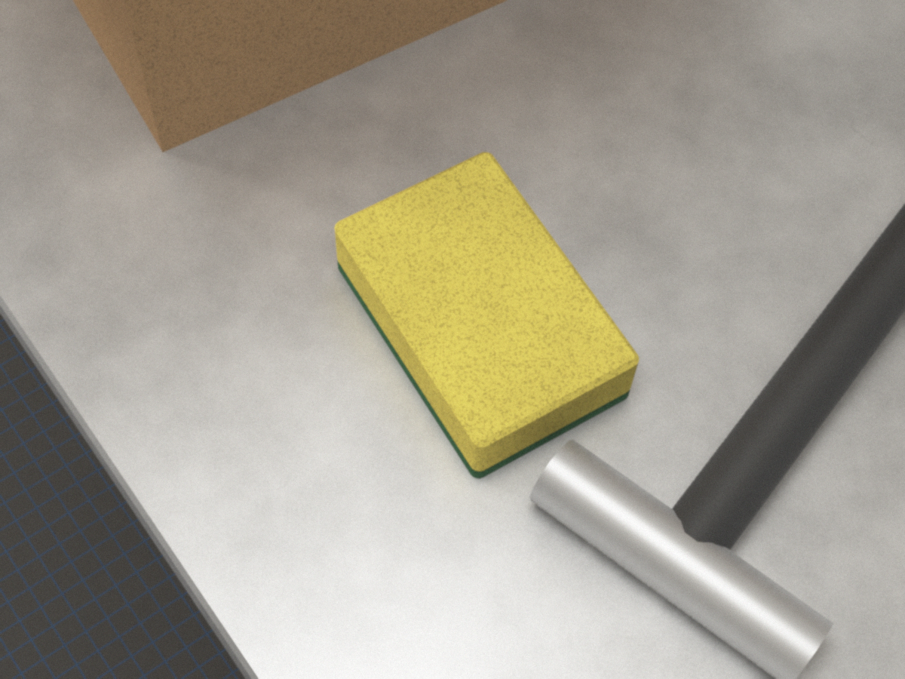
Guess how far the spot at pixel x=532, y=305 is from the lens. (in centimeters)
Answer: Approx. 54.8 centimeters
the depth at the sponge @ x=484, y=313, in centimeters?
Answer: Approx. 54.6 centimeters
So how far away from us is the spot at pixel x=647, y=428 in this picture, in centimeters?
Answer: Approx. 56.2 centimeters
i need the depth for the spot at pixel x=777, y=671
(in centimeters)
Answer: Approx. 50.3 centimeters
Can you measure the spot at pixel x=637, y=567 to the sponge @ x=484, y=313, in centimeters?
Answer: Approx. 10.7 centimeters
